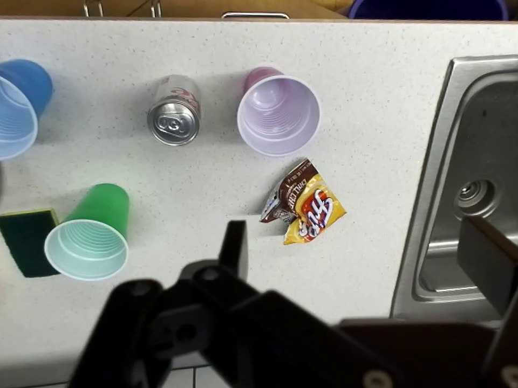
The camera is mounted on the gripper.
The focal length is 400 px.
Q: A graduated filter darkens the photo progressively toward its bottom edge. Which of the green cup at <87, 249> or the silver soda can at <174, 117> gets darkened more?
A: the green cup
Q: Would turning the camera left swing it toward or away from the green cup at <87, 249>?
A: toward
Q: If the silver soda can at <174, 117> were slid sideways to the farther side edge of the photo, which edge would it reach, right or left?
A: right
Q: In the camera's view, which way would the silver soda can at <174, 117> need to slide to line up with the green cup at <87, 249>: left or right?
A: left
